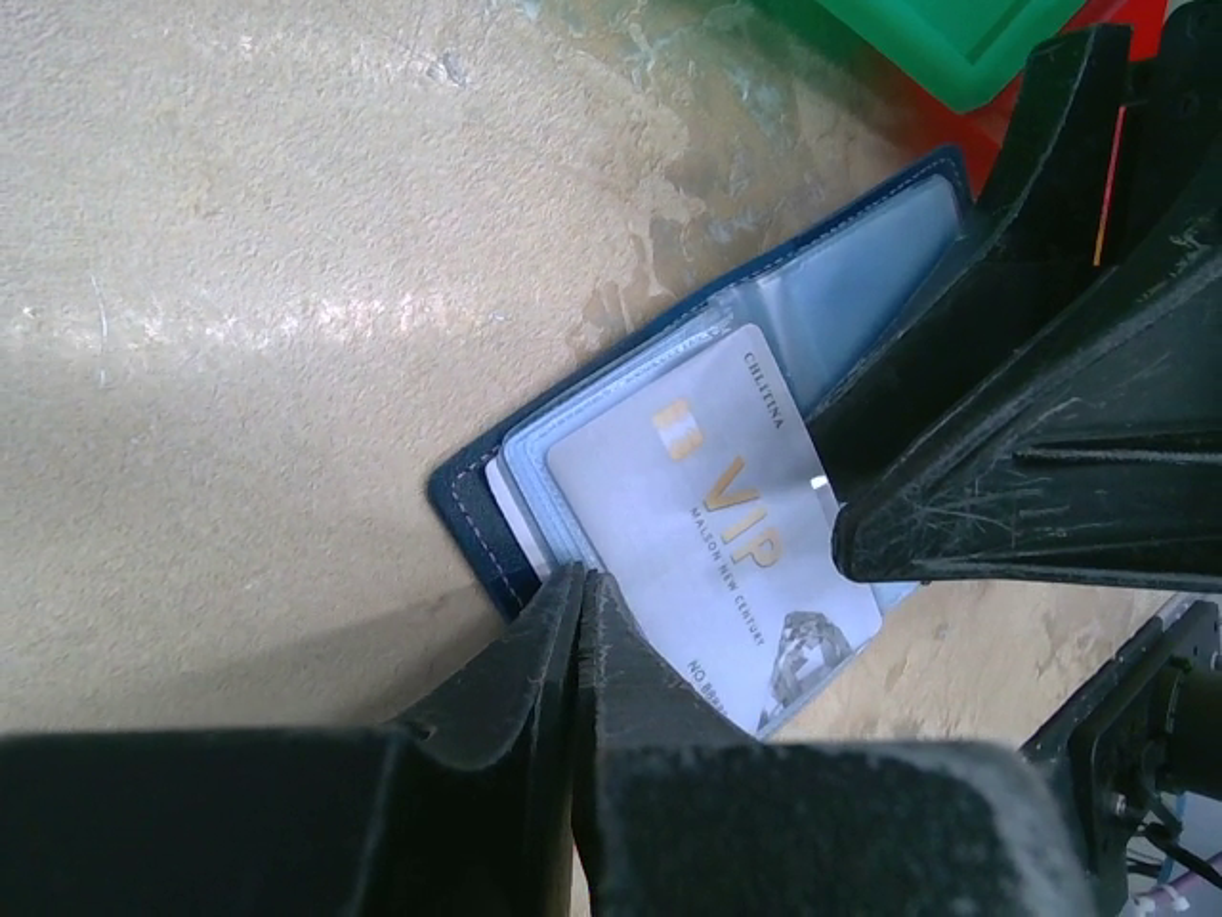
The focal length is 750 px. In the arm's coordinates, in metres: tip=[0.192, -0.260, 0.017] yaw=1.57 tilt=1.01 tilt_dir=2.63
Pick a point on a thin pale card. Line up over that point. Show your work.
Thin pale card: pixel (716, 526)
Going straight down, the gripper lands at: (559, 582)
Gap right in the picture ≈ 0.029 m
Gap up in the picture ≈ 0.012 m
Picture right, in the arm's axes = (cos(yaw), sin(yaw)) = (cos(1.57), sin(1.57)) = (0.001, 1.000)
Picture up, in the arm's axes = (-sin(yaw), cos(yaw)) = (-1.000, 0.001)
Move = gap right * picture right + gap up * picture up = 0.029 * (0.001, 1.000) + 0.012 * (-1.000, 0.001) = (-0.012, 0.029) m
New position = tip + move = (0.192, -0.260) + (-0.012, 0.029) = (0.180, -0.231) m
Distance to move = sqrt((-0.012)^2 + 0.029^2) = 0.031 m
Lined up to begin with (within 0.02 m)? 0.031 >= 0.02, so no
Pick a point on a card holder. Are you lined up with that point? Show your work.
Card holder: pixel (478, 530)
Going straight down, the gripper lands at: (559, 582)
Gap right in the picture ≈ -0.020 m
Gap up in the picture ≈ 0.013 m
Picture right, in the arm's axes = (cos(yaw), sin(yaw)) = (cos(1.57), sin(1.57)) = (0.001, 1.000)
Picture up, in the arm's axes = (-sin(yaw), cos(yaw)) = (-1.000, 0.001)
Move = gap right * picture right + gap up * picture up = -0.020 * (0.001, 1.000) + 0.013 * (-1.000, 0.001) = (-0.013, -0.020) m
New position = tip + move = (0.192, -0.260) + (-0.013, -0.020) = (0.179, -0.280) m
Distance to move = sqrt((-0.013)^2 + (-0.020)^2) = 0.024 m
Lined up (within 0.02 m)? 0.024 >= 0.02, so no
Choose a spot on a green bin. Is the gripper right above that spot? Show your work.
Green bin: pixel (936, 39)
Going straight down, the gripper lands at: (559, 582)
Gap right in the picture ≈ 0.081 m
Gap up in the picture ≈ 0.125 m
Picture right, in the arm's axes = (cos(yaw), sin(yaw)) = (cos(1.57), sin(1.57)) = (0.001, 1.000)
Picture up, in the arm's axes = (-sin(yaw), cos(yaw)) = (-1.000, 0.001)
Move = gap right * picture right + gap up * picture up = 0.081 * (0.001, 1.000) + 0.125 * (-1.000, 0.001) = (-0.125, 0.081) m
New position = tip + move = (0.192, -0.260) + (-0.125, 0.081) = (0.067, -0.179) m
Distance to move = sqrt((-0.125)^2 + 0.081^2) = 0.149 m
Lined up (within 0.02 m)? 0.149 >= 0.02, so no
